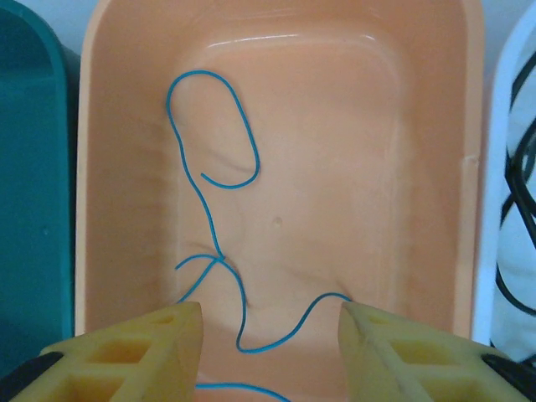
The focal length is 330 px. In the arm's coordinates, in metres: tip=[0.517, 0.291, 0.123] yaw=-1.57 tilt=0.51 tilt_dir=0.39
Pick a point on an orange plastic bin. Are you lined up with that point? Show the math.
Orange plastic bin: pixel (360, 92)
Where the gripper would land: (304, 261)
Offset right in the picture ≈ 0.030 m
Offset up in the picture ≈ 0.094 m
Picture right, in the arm's axes = (cos(yaw), sin(yaw)) = (cos(-1.57), sin(-1.57)) = (0.001, -1.000)
Picture up, in the arm's axes = (-sin(yaw), cos(yaw)) = (1.000, 0.001)
Move = offset right × picture right + offset up × picture up = 0.030 × (0.001, -1.000) + 0.094 × (1.000, 0.001) = (0.094, -0.030) m
New position = tip + move = (0.517, 0.291) + (0.094, -0.030) = (0.611, 0.261) m
Distance to move = √(0.094² + (-0.030)²) = 0.099 m
Lined up (within 0.02 m)? 0.099 ≥ 0.02, so no
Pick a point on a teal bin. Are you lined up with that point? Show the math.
Teal bin: pixel (39, 70)
Where the gripper would land: (304, 261)
Offset right in the picture ≈ -0.177 m
Offset up in the picture ≈ 0.121 m
Picture right, in the arm's axes = (cos(yaw), sin(yaw)) = (cos(-1.57), sin(-1.57)) = (0.001, -1.000)
Picture up, in the arm's axes = (-sin(yaw), cos(yaw)) = (1.000, 0.001)
Move = offset right × picture right + offset up × picture up = -0.177 × (0.001, -1.000) + 0.121 × (1.000, 0.001) = (0.121, 0.177) m
New position = tip + move = (0.517, 0.291) + (0.121, 0.177) = (0.638, 0.468) m
Distance to move = √(0.121² + 0.177²) = 0.214 m
Lined up (within 0.02 m)? 0.214 ≥ 0.02, so no
